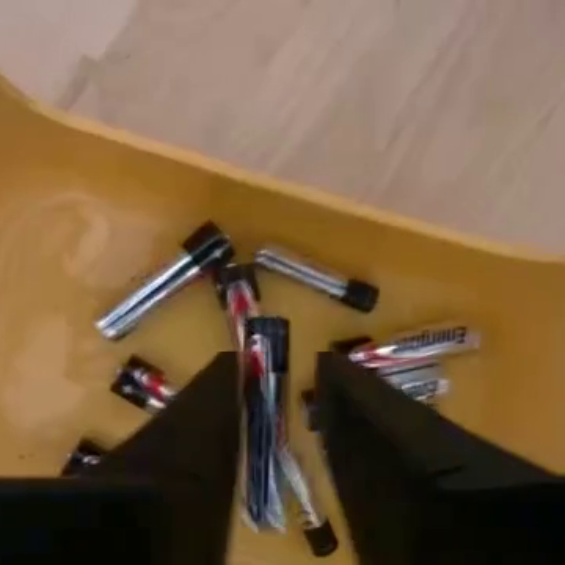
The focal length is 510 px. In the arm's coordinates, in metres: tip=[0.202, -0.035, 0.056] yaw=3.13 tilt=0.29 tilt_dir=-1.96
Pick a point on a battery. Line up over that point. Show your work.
Battery: at (264, 470)
Going straight down, the gripper lands at: (277, 377)
Offset right in the image ≈ -0.004 m
Offset up in the image ≈ -0.016 m
Image right, in the arm's axes = (cos(yaw), sin(yaw)) = (cos(3.13), sin(3.13)) = (-1.000, 0.012)
Image up, in the arm's axes = (-sin(yaw), cos(yaw)) = (-0.012, -1.000)
Move = offset right × image right + offset up × image up = -0.004 × (-1.000, 0.012) + (-0.016) × (-0.012, -1.000) = (0.004, 0.016) m
New position = tip + move = (0.202, -0.035) + (0.004, 0.016) = (0.206, -0.019) m
Distance to move = √(0.004² + 0.016²) = 0.016 m
Lined up to begin with (within 0.02 m)? 0.016 < 0.02, so yes
